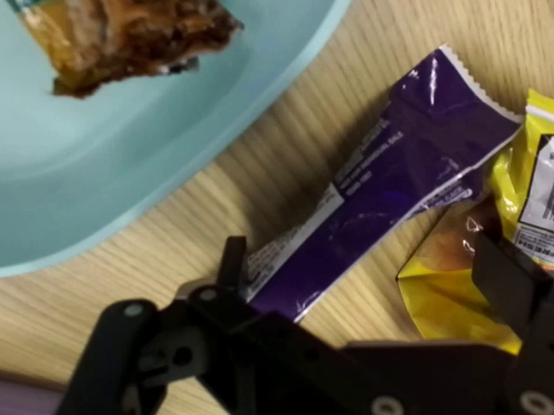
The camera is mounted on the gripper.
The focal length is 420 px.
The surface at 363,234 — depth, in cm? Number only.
13.4
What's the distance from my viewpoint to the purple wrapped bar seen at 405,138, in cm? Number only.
13.2
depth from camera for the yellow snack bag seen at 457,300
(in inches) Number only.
6.8
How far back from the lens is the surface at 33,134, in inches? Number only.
5.2
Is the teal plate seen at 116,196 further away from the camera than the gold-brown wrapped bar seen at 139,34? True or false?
true
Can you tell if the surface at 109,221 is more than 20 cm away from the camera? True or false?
false
